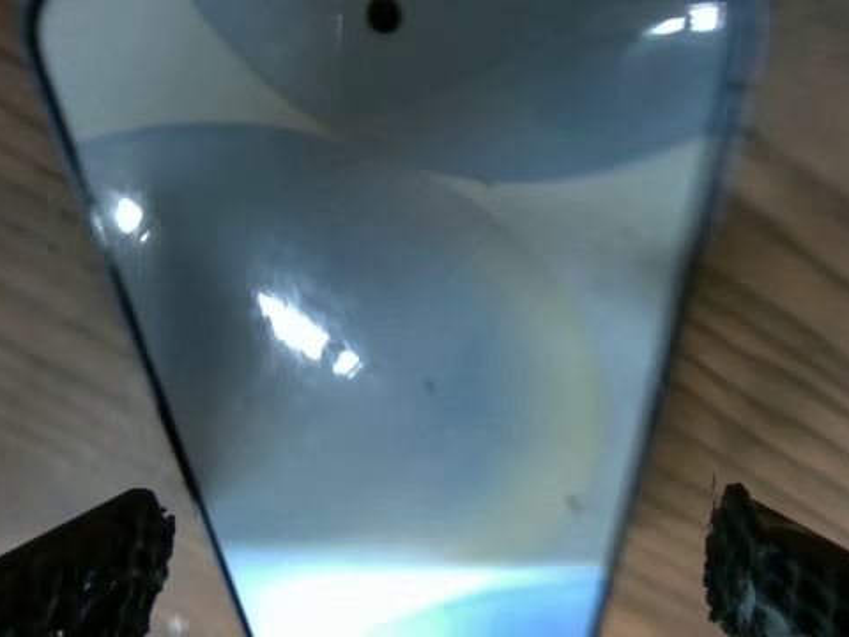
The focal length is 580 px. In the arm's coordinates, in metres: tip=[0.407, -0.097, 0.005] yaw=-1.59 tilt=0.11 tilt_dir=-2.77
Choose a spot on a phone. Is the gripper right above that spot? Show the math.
Phone: at (395, 183)
Going straight down, the gripper lands at: (437, 479)
Gap right in the image ≈ -0.005 m
Gap up in the image ≈ 0.054 m
Image right, in the arm's axes = (cos(yaw), sin(yaw)) = (cos(-1.59), sin(-1.59)) = (-0.019, -1.000)
Image up, in the arm's axes = (-sin(yaw), cos(yaw)) = (1.000, -0.019)
Move = gap right × image right + gap up × image up = -0.005 × (-0.019, -1.000) + 0.054 × (1.000, -0.019) = (0.054, 0.004) m
Target = tip + move = (0.407, -0.097) + (0.054, 0.004) = (0.461, -0.093) m
Length of the move = √(0.054² + 0.004²) = 0.054 m
Lined up (within 0.02 m)? 0.054 ≥ 0.02, so no
